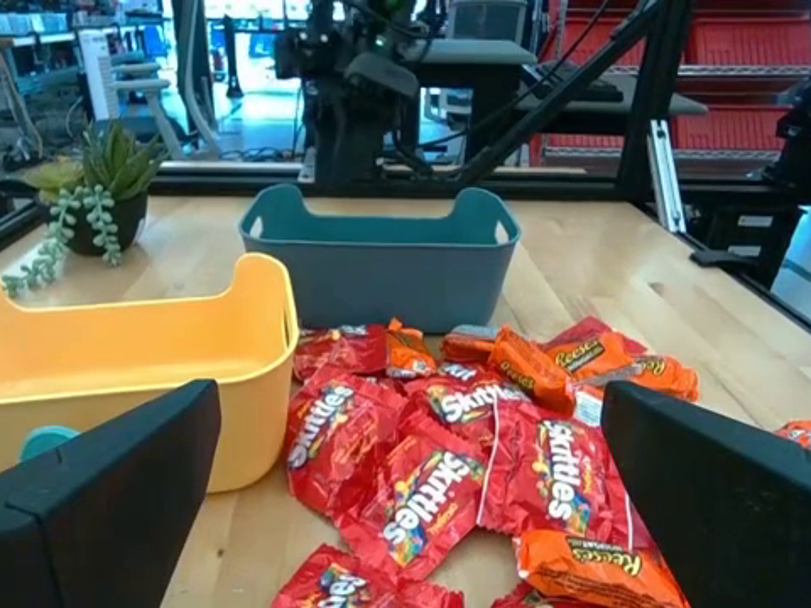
Out of the yellow bin at <4, 369> and the red candy packet at <409, 522>, closest to the camera is the red candy packet.
The red candy packet at <409, 522> measures 5.1 cm across.
The estimated distance from the yellow bin at <4, 369> to the teal bin at <413, 269> is 26.9 cm.
